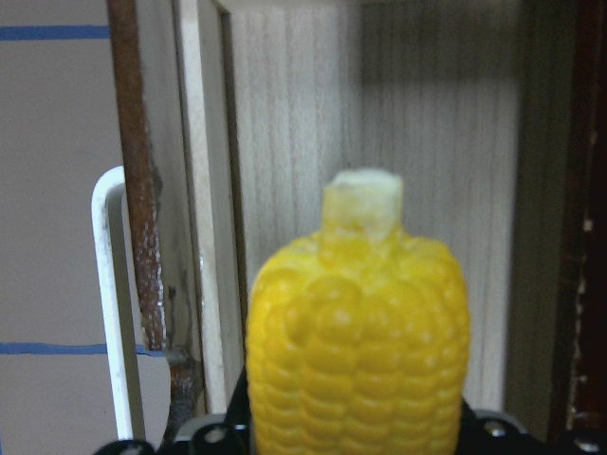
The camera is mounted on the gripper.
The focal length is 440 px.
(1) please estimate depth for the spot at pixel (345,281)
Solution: 4.1 inches
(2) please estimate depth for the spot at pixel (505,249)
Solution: 7.5 inches
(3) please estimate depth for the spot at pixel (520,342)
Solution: 7.7 inches
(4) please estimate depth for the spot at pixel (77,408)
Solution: 14.7 inches
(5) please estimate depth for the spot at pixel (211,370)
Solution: 6.5 inches
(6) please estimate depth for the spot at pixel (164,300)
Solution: 6.0 inches
